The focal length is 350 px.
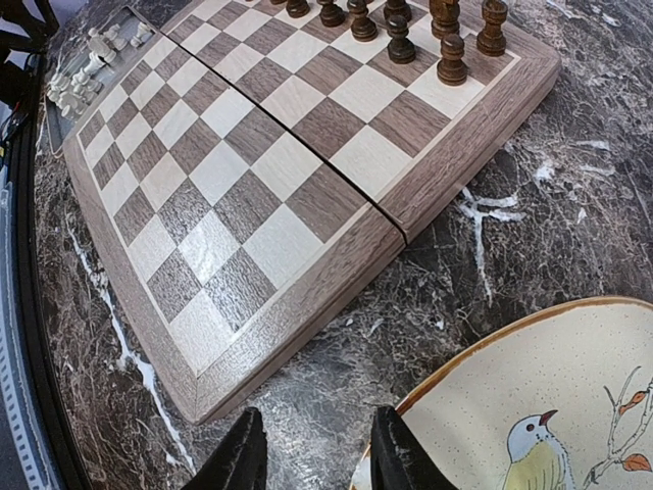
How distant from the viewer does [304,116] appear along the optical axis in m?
0.18

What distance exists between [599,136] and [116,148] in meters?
0.32

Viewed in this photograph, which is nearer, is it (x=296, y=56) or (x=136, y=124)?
(x=296, y=56)

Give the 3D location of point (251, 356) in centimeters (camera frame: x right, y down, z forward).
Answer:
(-3.0, 5.2, 15.5)

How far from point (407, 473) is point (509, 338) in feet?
0.28

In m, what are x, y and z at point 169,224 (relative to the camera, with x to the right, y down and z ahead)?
(-0.085, -0.012, 0.190)

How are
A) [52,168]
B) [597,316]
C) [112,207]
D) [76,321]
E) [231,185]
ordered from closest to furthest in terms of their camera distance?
[597,316] → [231,185] → [112,207] → [76,321] → [52,168]

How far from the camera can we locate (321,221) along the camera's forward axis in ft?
0.53

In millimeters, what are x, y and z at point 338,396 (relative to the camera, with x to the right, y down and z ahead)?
(10, 75, 163)

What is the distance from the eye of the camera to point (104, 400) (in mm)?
205

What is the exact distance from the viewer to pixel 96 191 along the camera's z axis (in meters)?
0.22

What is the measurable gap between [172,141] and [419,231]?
16.1 cm

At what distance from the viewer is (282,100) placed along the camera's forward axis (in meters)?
0.19

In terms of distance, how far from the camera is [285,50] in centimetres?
19.9

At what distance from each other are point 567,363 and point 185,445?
0.694 feet

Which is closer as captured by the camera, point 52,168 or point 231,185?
point 231,185

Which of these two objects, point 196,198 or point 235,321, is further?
point 196,198

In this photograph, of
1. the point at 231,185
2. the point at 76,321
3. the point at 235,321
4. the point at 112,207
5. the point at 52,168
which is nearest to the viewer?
the point at 235,321

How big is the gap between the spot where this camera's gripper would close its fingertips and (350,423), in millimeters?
75

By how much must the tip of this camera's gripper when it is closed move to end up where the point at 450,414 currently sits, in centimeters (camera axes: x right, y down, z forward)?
(5.6, 2.0, 3.7)

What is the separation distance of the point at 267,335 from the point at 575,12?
305 mm

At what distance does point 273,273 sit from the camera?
0.16 m

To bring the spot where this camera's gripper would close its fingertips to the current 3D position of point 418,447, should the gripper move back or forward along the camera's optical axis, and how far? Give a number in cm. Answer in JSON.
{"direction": "back", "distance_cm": 2.4}

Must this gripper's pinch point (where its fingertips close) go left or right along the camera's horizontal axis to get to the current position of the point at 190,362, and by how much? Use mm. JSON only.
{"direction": "left", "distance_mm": 65}

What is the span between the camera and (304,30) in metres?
0.20

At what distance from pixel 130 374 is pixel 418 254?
0.652 feet

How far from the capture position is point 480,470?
0.12 metres
